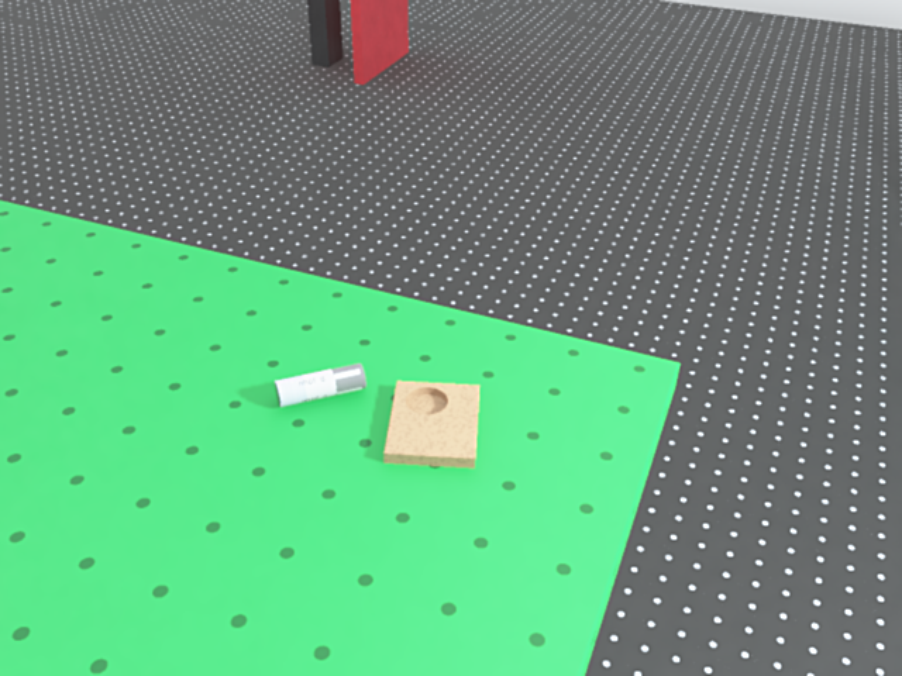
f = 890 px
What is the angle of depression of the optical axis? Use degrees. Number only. 36
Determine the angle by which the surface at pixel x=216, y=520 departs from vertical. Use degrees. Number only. 90
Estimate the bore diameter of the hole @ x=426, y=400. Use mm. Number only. 33
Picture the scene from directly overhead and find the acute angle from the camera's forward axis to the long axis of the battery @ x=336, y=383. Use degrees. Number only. 68
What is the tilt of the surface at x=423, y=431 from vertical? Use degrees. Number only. 90
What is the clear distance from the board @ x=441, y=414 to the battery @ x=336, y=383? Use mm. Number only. 24
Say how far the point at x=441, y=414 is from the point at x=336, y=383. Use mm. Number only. 89
